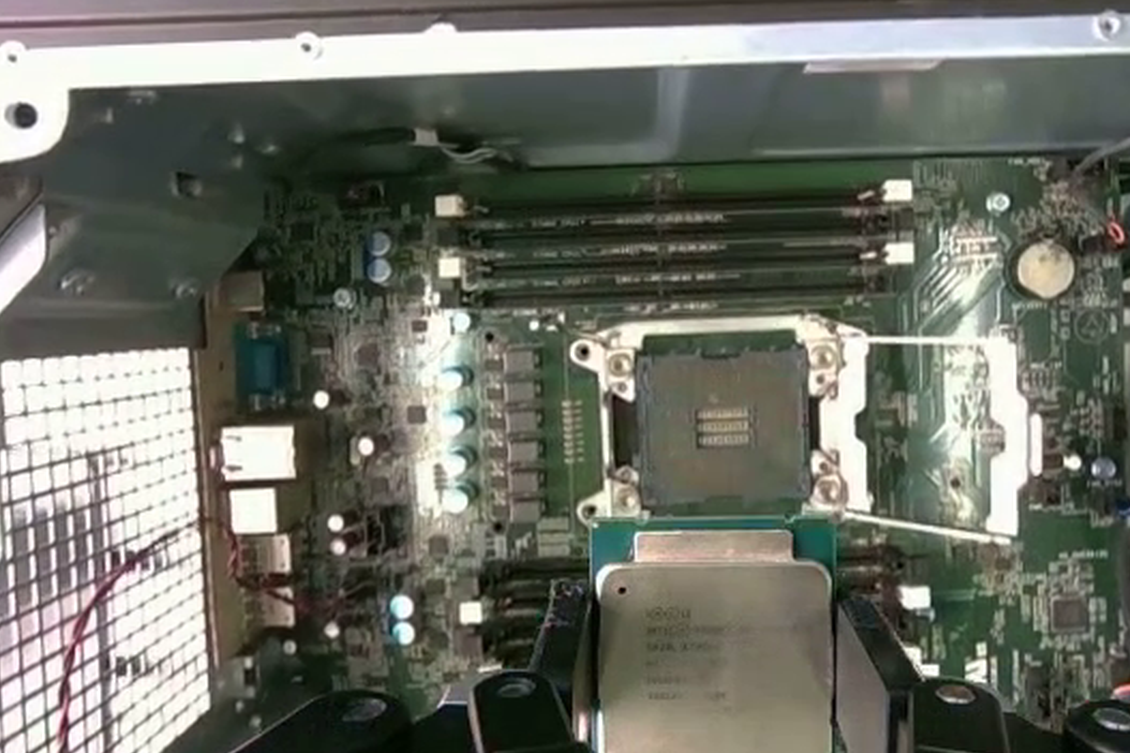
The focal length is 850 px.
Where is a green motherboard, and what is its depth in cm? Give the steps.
Position in the image: (871, 344)
Edges: (324, 441), (1122, 441)
Apparent size = 1122 - 324 = 798 px
Real size ≈ 27.9 cm
Distance = focal length × real size / apparent size = 850 × 27.9 / 798 = 29.7 cm
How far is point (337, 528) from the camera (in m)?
0.29
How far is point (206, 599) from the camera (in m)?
0.26
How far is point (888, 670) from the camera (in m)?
0.12
